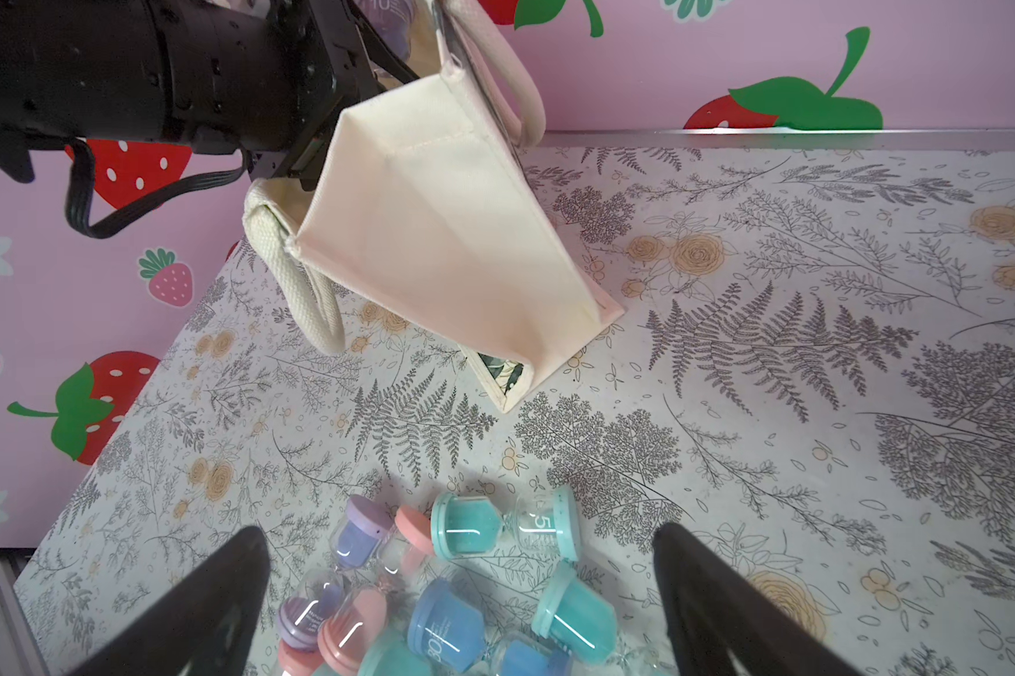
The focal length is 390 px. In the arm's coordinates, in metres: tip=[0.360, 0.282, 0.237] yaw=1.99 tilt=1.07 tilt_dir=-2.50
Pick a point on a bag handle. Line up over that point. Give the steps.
Bag handle: at (485, 33)
Going straight down, the gripper lands at: (573, 578)
Offset right in the picture ≈ 0.019 m (as if seen from straight overhead; perspective puts the point's pixel left of the landing spot)
Offset up in the picture ≈ 0.188 m
Picture right, in the arm's axes = (cos(yaw), sin(yaw)) = (cos(1.99), sin(1.99)) = (-0.407, 0.913)
Picture up, in the arm's axes = (-sin(yaw), cos(yaw)) = (-0.913, -0.407)
Move = offset right * picture right + offset up * picture up = 0.019 * (-0.407, 0.913) + 0.188 * (-0.913, -0.407) = (-0.179, -0.059) m
Target = tip + move = (0.360, 0.282) + (-0.179, -0.059) = (0.181, 0.223) m
Distance to move = sqrt((-0.179)^2 + (-0.059)^2) = 0.188 m
Lined up to begin with (within 0.02 m)? 0.188 >= 0.02, so no
